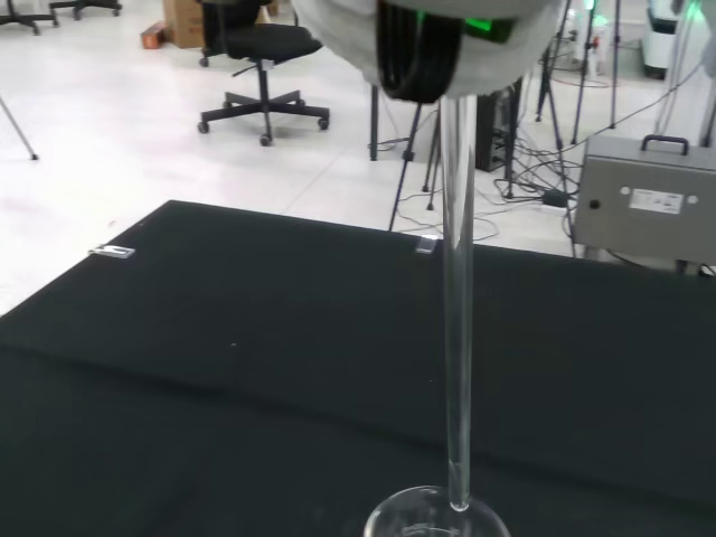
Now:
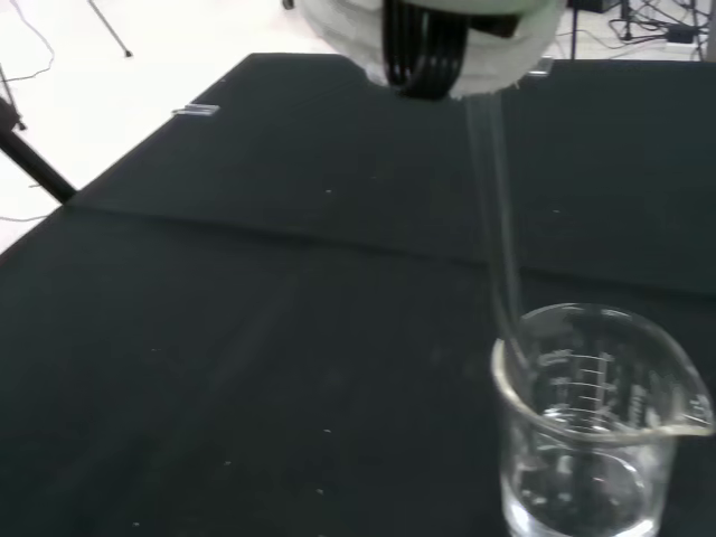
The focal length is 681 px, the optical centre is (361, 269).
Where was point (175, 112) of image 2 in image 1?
[90, 251]
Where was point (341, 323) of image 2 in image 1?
[235, 477]
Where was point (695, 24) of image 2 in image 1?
[565, 190]
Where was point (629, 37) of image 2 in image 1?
[511, 196]
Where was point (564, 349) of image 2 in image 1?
[422, 522]
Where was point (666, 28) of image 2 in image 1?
[542, 191]
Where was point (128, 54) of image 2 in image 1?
[34, 157]
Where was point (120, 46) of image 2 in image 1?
[26, 148]
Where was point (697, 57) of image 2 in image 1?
[567, 222]
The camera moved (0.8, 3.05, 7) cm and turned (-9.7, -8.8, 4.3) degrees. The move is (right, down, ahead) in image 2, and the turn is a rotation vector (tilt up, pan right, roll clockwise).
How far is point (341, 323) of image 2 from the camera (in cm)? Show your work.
In image 1: (235, 477)
Lens distortion: small
With the camera's turn undone = (235, 477) rotated by (9.7, 8.8, -4.3) degrees = (355, 358)
Parallax in y = 358 - 323 = 35 px
Pixels from centre = 358 - 269 = 89 px
Depth = (focal length * move down - pixels from centre * move ahead) / parallax = (681 * 3.05 - 89 * 7) / 35 = (2077.05 - 623) / 35 = 1454.05 / 35 = 41.5 cm
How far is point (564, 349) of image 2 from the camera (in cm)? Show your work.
In image 1: (422, 522)
Lens distortion: small
With the camera's turn undone = (422, 522) rotated by (9.7, 8.8, -4.3) degrees = (539, 393)
Parallax in y = 393 - 349 = 44 px
Pixels from centre = 393 - 269 = 124 px
Depth = (focal length * move down - pixels from centre * move ahead) / parallax = (681 * 3.05 - 124 * 7) / 44 = (2077.05 - 868) / 44 = 1209.05 / 44 = 27.5 cm
